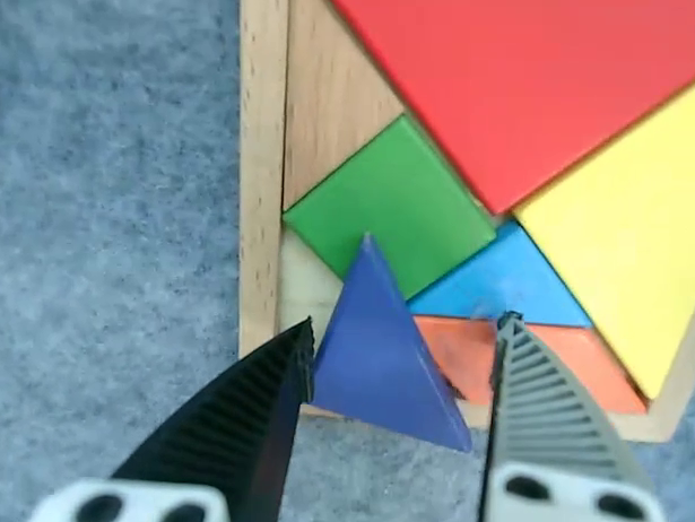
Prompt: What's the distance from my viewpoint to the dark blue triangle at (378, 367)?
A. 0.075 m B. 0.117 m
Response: B.

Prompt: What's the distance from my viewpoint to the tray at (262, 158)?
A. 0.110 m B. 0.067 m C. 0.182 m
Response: A.

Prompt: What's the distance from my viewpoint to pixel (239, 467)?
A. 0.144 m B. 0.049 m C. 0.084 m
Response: C.

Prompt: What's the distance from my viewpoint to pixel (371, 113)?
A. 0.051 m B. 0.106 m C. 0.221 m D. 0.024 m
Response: B.

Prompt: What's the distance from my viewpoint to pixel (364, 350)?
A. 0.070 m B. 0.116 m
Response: B.

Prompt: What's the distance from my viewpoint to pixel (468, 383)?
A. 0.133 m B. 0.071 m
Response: A.

